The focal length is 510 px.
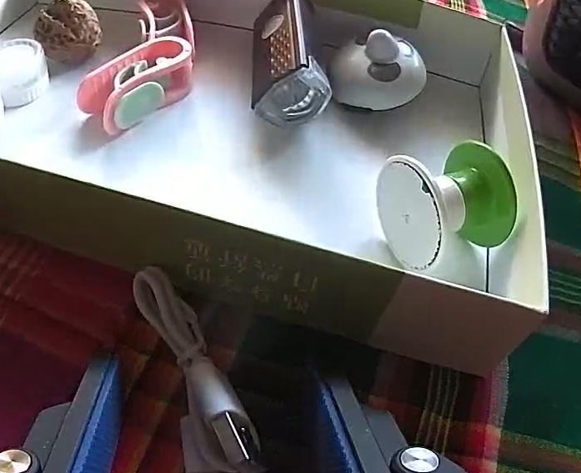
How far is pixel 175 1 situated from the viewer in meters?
0.211

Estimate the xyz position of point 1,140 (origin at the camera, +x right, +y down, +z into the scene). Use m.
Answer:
(-0.108, -0.037, 0.169)

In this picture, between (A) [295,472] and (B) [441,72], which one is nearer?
(A) [295,472]

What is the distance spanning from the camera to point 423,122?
19.9 cm

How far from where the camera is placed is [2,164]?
11.6 centimetres

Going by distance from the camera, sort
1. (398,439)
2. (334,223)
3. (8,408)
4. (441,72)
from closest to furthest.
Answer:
(398,439) → (8,408) → (334,223) → (441,72)

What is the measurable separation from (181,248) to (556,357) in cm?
11.6

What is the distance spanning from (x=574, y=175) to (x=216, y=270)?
16.3cm

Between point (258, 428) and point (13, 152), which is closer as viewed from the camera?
point (258, 428)

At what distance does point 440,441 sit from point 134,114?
14.4 cm

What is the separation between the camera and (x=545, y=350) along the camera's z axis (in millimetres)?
142

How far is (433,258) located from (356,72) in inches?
3.48

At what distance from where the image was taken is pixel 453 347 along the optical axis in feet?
0.407

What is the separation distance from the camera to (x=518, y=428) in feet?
0.412

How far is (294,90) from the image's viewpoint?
0.564 ft

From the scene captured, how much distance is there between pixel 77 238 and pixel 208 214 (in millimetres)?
46

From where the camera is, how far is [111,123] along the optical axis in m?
0.168

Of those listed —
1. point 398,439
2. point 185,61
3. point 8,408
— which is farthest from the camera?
point 185,61

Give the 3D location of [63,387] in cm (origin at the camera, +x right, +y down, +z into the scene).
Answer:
(-5.7, 3.9, 11.8)

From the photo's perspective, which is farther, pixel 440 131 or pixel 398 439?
pixel 440 131

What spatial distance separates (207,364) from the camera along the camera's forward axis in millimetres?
120

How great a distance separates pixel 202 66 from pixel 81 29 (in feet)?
0.176

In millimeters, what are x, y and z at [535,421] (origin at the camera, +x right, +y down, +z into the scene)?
(71, 51, 127)
